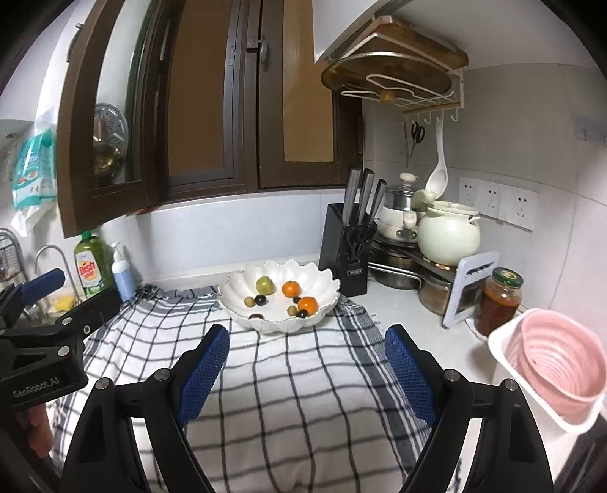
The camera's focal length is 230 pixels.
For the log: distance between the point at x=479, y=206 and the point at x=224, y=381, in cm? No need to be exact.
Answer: Approximately 71cm.
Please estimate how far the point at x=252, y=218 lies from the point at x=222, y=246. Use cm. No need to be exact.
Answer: Approximately 12cm.
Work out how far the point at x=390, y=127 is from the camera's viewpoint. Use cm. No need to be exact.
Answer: Approximately 64cm.
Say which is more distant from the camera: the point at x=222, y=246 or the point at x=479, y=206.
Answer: The point at x=222, y=246.
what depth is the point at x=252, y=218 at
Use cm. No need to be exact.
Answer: Approximately 65cm.
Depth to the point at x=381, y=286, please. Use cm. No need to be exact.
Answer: Approximately 65cm.
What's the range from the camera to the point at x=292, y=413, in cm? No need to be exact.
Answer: Approximately 29cm.
